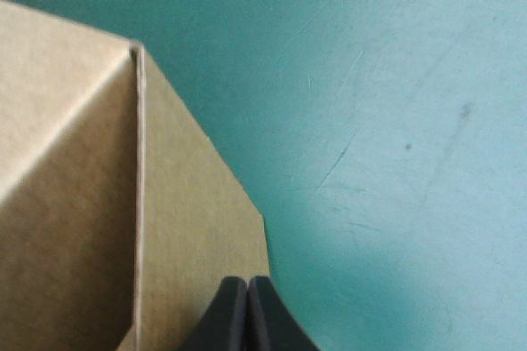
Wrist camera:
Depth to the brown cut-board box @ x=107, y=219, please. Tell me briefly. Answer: I'd estimate 4.7 in.
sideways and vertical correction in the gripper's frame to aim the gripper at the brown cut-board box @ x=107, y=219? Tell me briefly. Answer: Move 1.5 in to the left and 0.9 in up.
